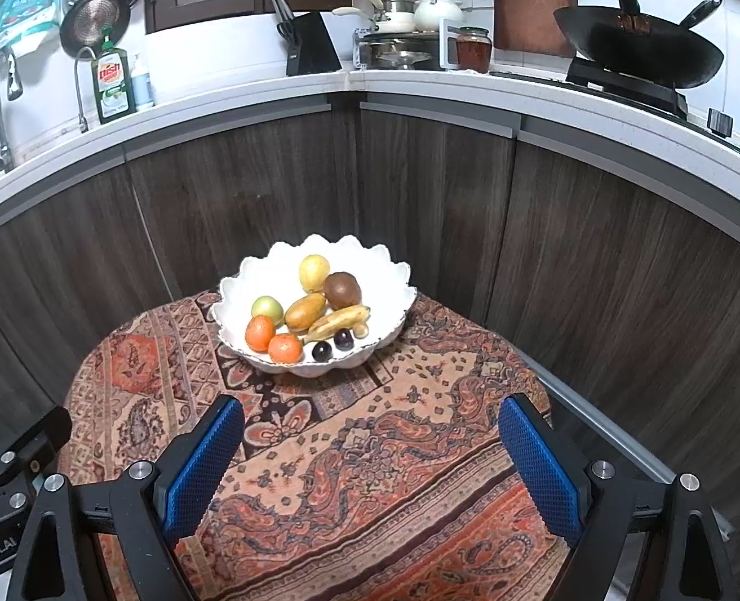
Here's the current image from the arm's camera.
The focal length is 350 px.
Check which of the spot at pixel (x=570, y=503) and the green soap bottle near (x=113, y=84) is farther from the camera.
The more distant is the green soap bottle near (x=113, y=84).
how far away is the spot at pixel (x=584, y=204) from the camera in this shot
It's roughly 33.5 centimetres from the lens.
Is distance camera to the spot at pixel (x=490, y=565) smaller than 40 centimetres?
Yes.
What's the depth of the spot at pixel (x=249, y=80) in this frame?
Somewhere near 92.3 centimetres.
Given the spot at pixel (x=119, y=141) and the spot at pixel (x=147, y=276), return the one farther from the camera.
The spot at pixel (x=147, y=276), by depth.
Please give distance of the green soap bottle near (x=113, y=84) from the spot at pixel (x=358, y=221).
That's roughly 80.2 centimetres.
Camera distance of the spot at pixel (x=358, y=221)?
Somewhere near 78.8 centimetres.
